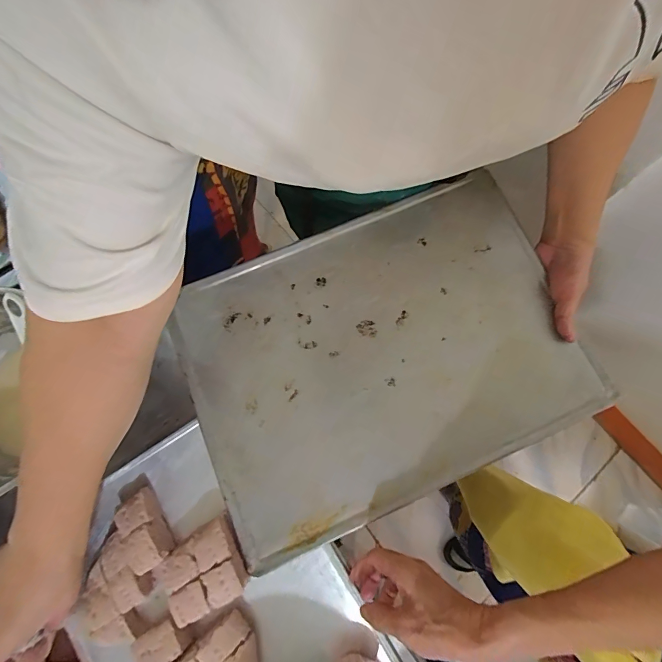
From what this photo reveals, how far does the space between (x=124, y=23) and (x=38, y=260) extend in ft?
0.508

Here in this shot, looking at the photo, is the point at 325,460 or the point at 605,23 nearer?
the point at 605,23

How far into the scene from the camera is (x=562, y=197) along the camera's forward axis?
41.0cm

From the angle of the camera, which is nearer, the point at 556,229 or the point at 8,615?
the point at 8,615

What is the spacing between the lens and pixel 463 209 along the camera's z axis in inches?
18.09

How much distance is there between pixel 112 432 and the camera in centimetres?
31.6

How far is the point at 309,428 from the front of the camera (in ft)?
1.412

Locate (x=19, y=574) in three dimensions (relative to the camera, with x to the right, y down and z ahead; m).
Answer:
(-0.241, 0.187, 0.312)

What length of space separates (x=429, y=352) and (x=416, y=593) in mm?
233

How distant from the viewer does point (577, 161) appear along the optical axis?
1.284 feet

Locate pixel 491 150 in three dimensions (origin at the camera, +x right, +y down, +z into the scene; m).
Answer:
(0.114, -0.128, 0.249)

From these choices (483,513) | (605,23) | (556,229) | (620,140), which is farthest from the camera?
(483,513)

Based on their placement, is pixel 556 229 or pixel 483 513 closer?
pixel 556 229

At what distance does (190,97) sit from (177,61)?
0.60 inches

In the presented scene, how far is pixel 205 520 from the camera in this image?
422 mm

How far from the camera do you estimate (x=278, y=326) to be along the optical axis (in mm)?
455

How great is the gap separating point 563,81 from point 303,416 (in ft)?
1.228

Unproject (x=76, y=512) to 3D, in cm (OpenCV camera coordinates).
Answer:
(-20.4, 14.5, 31.8)

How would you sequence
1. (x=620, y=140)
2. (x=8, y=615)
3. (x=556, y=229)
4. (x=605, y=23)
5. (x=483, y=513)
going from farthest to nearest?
(x=483, y=513), (x=556, y=229), (x=620, y=140), (x=8, y=615), (x=605, y=23)

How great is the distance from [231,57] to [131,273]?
14.4cm

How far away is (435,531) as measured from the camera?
3.700ft

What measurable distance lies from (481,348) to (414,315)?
0.088m

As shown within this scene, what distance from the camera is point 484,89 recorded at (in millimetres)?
197
